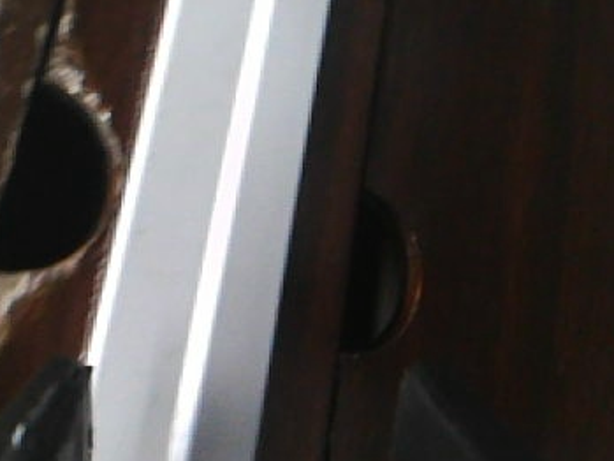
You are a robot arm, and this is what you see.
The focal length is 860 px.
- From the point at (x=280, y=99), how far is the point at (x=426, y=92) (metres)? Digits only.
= 0.067
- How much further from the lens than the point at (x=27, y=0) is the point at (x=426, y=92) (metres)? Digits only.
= 0.046
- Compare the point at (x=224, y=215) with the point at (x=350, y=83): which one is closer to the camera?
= point at (x=224, y=215)
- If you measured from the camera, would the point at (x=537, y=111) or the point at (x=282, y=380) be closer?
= point at (x=282, y=380)
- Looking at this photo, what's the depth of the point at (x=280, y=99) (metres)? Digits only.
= 0.166
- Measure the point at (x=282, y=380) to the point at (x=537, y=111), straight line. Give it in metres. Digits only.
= 0.107
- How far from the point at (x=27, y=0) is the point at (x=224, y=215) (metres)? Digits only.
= 0.065
